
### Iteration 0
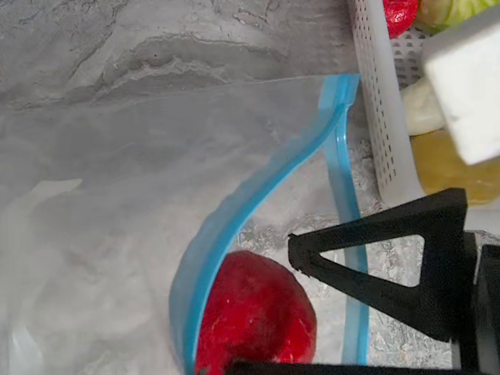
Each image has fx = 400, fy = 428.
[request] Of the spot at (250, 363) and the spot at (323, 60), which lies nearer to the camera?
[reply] The spot at (250, 363)
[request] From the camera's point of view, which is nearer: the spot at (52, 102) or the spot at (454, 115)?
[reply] The spot at (454, 115)
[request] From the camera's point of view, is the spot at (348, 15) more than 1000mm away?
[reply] No
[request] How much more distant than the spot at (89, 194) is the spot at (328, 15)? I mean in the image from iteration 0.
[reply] 110mm

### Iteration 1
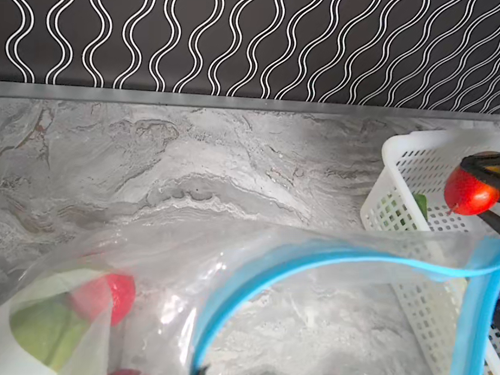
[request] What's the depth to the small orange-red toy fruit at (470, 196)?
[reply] 434mm
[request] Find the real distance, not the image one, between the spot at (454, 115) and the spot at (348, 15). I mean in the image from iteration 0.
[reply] 420mm

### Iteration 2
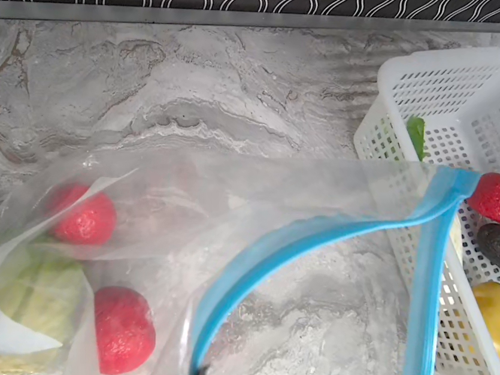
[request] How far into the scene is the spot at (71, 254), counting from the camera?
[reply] 312mm
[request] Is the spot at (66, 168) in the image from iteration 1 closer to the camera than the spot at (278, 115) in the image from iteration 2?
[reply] Yes
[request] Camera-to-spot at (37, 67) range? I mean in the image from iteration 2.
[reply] 389mm
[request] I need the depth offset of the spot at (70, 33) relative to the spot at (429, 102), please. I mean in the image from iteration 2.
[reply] -129mm
